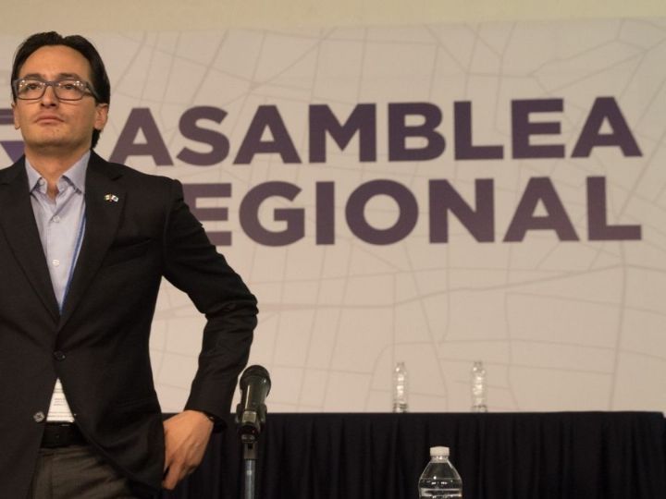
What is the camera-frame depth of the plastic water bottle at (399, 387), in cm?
1190.6
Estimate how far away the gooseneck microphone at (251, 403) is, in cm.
458.6
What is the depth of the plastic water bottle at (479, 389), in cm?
1185.9
